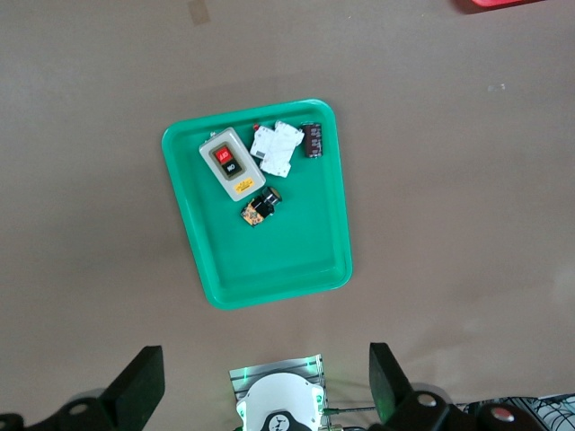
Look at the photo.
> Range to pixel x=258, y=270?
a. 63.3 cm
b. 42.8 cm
a.
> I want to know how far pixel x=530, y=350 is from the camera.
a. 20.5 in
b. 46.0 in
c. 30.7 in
c.
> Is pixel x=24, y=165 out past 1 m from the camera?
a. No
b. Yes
a.
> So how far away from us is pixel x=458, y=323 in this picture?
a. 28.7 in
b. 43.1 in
a.
